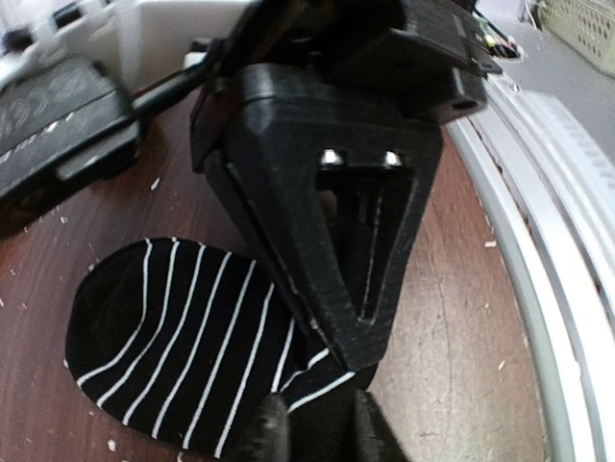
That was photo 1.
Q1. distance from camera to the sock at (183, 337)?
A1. 11.2 cm

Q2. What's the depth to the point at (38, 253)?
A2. 14.7 cm

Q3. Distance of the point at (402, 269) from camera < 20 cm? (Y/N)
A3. Y

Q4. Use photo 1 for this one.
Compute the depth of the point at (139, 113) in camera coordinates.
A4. 6.9 cm

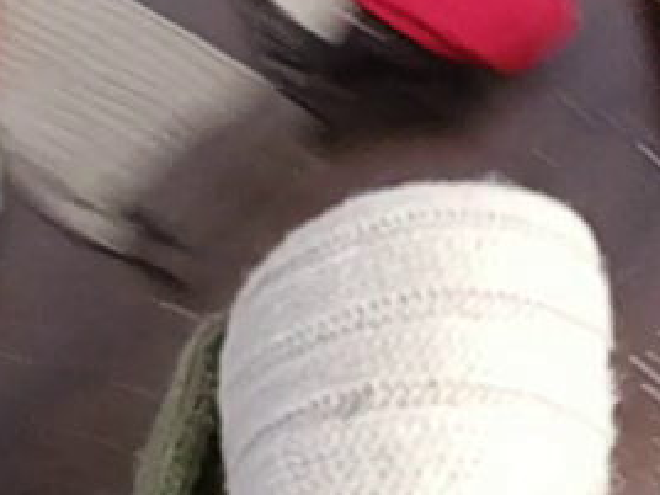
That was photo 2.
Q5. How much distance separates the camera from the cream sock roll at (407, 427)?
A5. 7.8 cm

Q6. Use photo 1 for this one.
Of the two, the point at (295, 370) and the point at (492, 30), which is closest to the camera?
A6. the point at (295, 370)

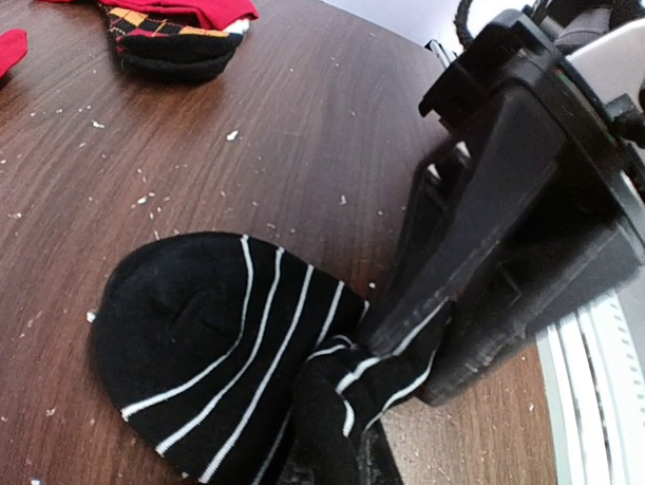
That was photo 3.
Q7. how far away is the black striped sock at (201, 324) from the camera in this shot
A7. 10.1 cm

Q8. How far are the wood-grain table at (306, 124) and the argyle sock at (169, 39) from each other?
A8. 9.2 cm

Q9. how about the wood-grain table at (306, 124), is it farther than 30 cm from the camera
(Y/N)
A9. N

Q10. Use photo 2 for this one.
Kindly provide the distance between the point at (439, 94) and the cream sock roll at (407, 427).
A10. 24.0 cm

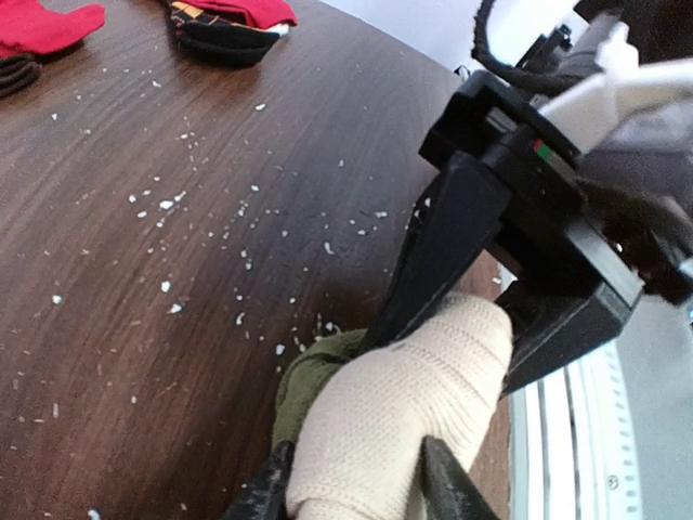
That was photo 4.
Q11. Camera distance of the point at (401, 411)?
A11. 8.2 cm

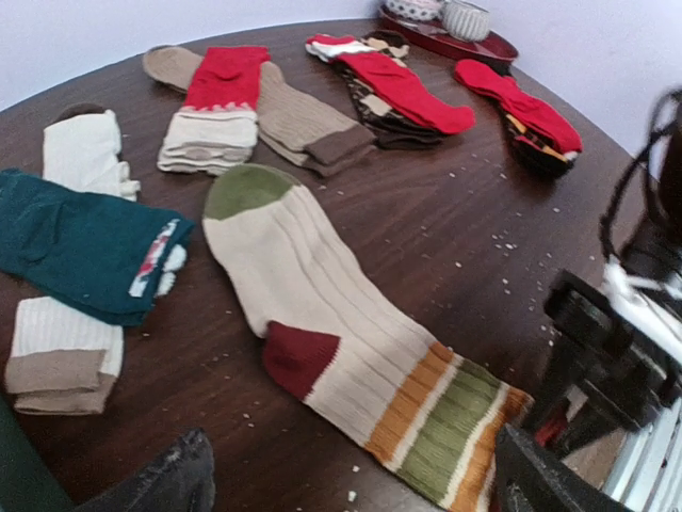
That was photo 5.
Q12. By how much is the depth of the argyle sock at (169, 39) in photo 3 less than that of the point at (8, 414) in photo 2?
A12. 7.3 cm

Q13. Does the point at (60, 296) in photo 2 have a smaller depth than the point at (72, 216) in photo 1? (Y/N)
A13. N

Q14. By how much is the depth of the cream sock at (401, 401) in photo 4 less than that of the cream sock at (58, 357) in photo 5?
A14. 7.7 cm

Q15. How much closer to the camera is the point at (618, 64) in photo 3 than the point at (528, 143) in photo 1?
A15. 11.8 cm

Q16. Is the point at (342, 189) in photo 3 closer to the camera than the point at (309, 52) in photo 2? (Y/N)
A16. Y

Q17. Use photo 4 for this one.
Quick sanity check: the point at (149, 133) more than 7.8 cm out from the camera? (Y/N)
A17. Y

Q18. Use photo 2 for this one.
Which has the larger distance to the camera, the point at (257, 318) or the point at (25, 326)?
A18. the point at (25, 326)

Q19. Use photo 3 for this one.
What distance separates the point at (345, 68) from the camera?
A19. 27.4 cm

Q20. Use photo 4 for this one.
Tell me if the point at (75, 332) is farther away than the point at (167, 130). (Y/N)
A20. N

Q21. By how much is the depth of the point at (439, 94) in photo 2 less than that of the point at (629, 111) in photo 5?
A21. 19.6 cm

